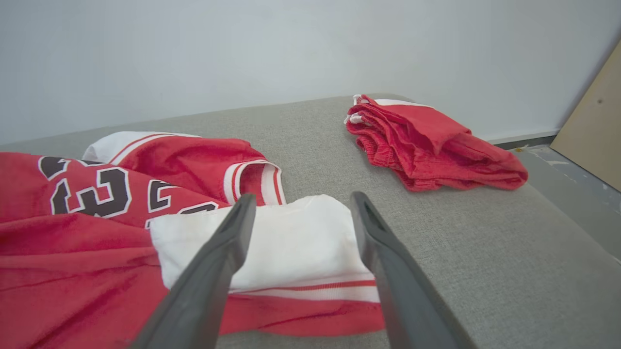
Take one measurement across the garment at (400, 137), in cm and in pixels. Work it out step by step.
Real size: about 17.8 cm
Edges: (350, 108), (482, 184)
Apparent size = sqrt((482 - 350)^2 + (184 - 108)^2) = 152 px
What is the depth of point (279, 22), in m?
0.49
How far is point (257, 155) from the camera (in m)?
0.26
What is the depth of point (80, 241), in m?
0.18
